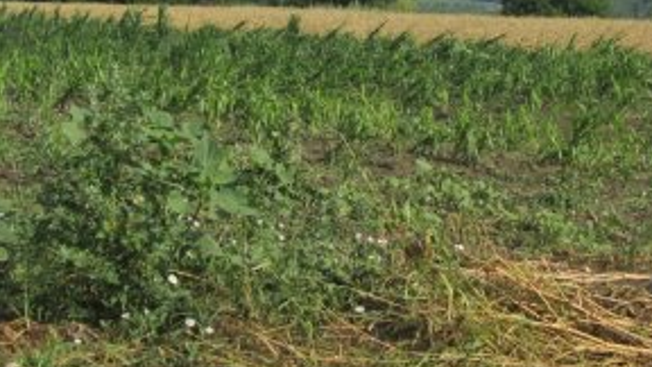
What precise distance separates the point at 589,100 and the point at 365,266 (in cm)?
776

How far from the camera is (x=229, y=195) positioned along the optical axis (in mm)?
5035

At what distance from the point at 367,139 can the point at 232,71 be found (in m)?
4.01

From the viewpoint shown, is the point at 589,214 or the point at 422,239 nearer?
the point at 422,239

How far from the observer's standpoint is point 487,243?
6052mm

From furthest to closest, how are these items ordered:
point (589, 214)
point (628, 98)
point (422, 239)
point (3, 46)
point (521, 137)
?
point (3, 46) > point (628, 98) > point (521, 137) > point (589, 214) > point (422, 239)

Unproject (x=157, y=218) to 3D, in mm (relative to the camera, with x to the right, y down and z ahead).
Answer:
(-640, 136, 4818)

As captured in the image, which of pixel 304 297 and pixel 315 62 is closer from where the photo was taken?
pixel 304 297

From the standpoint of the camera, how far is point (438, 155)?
969cm

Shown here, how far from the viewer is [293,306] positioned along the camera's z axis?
4936mm

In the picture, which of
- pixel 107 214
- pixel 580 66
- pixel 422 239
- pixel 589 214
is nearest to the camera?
pixel 107 214

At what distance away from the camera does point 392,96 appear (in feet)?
42.4

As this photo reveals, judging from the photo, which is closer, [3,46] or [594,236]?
[594,236]

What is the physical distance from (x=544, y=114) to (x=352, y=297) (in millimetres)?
7273

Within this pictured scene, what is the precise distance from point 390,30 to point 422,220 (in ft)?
87.2

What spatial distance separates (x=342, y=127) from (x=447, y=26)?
85.1 feet

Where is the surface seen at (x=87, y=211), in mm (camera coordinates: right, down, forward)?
(-901, 110, 4810)

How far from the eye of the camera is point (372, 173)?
8.64 m

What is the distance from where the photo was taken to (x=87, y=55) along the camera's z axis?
15755 mm

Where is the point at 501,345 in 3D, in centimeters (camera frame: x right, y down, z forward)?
(68, 63, 471)

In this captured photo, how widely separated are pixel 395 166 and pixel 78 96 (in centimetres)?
450

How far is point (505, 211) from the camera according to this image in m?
6.94

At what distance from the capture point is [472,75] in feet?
45.2
